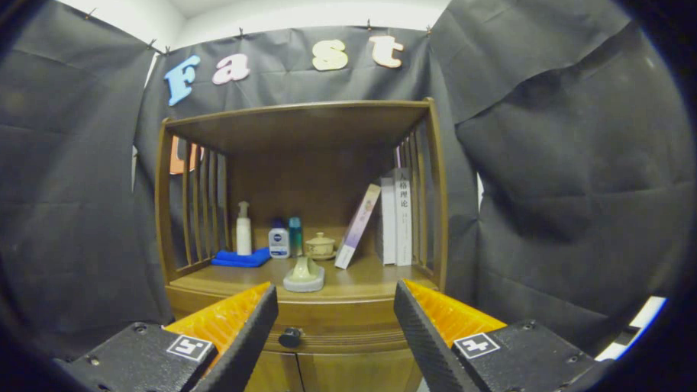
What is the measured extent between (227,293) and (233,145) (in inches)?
17.08

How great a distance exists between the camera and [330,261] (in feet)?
2.095

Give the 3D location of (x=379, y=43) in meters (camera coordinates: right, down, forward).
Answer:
(0.184, -0.978, 1.111)

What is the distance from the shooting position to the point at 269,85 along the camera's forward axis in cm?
107.9

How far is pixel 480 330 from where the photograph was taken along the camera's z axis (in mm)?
78

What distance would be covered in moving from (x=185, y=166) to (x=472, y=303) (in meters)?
1.250

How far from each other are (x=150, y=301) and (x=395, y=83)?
188.4 cm

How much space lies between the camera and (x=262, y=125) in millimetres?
474

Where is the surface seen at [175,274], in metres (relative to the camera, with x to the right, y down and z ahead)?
(-0.367, 0.201, 0.404)

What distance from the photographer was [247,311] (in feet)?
0.342

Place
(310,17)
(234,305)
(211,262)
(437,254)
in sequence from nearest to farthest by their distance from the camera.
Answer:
(234,305) → (437,254) → (211,262) → (310,17)

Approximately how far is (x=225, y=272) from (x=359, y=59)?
1.255 meters

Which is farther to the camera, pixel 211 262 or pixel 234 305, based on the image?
pixel 211 262

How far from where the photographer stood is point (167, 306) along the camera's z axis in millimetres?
935

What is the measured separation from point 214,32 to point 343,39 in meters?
0.959

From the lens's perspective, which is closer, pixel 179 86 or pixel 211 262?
pixel 211 262

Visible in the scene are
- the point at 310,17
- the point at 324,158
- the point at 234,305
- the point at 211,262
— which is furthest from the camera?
the point at 310,17

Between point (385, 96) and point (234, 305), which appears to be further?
point (385, 96)

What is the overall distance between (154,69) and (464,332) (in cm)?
183.3

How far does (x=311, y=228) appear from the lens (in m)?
0.732

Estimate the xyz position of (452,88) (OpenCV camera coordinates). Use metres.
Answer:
(0.521, -0.603, 1.023)

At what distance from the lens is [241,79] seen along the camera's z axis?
106.8 cm

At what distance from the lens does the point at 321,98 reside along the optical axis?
1.092 meters
